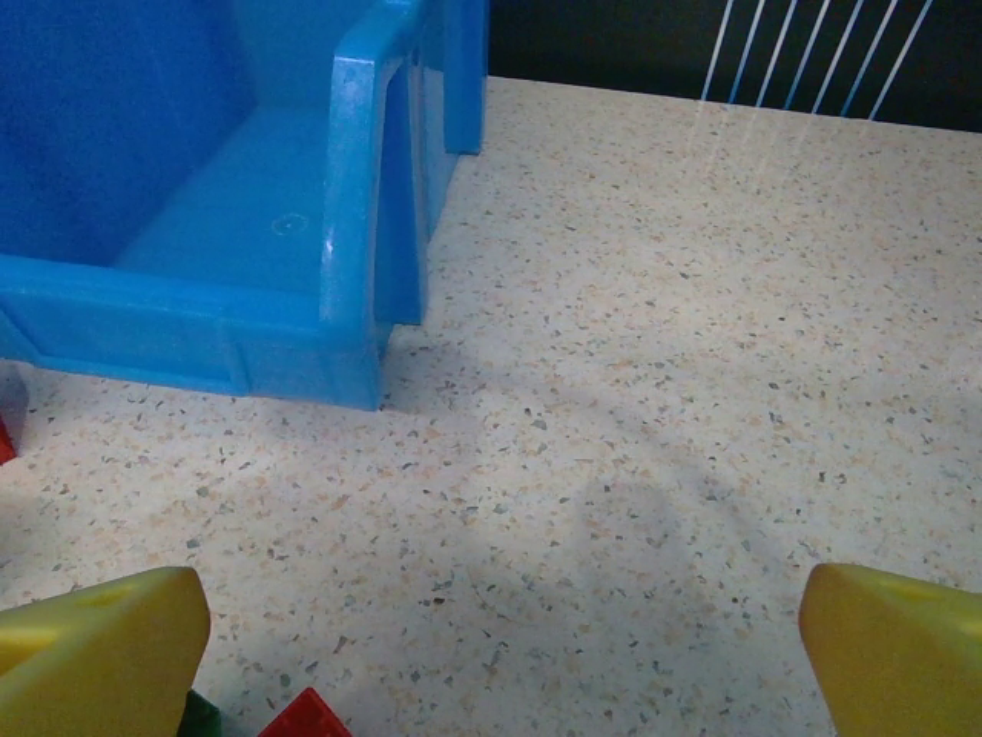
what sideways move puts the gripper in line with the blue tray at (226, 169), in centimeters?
left by 13.8
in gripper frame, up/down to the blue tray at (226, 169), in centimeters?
up by 3.2
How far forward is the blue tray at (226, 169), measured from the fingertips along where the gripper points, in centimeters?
24.9
